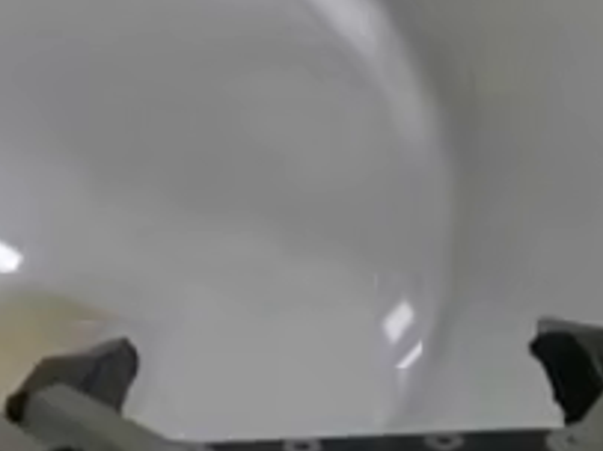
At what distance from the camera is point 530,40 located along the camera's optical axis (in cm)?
46.4

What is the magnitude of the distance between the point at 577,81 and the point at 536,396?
5.96 inches

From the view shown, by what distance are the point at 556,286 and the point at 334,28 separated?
164mm

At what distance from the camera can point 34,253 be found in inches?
16.93

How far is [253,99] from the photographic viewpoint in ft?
1.426

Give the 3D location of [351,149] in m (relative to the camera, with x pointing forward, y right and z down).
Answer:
(0.442, 0.023, -0.035)

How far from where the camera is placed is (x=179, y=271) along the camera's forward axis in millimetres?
440

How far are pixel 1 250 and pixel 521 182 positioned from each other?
24.0 cm

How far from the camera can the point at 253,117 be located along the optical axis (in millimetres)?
436

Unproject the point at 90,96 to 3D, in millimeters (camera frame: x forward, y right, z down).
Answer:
(425, -93, -57)

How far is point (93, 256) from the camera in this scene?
17.08 inches

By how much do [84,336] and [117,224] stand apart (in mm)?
51

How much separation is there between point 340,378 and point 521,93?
15.8 centimetres

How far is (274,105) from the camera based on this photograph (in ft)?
1.431

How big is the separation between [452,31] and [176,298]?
0.583 ft

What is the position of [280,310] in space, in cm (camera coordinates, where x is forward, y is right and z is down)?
(44.8, -1.0, 3.7)

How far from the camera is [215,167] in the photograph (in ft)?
1.433

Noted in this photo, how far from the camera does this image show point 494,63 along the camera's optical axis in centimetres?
46.1
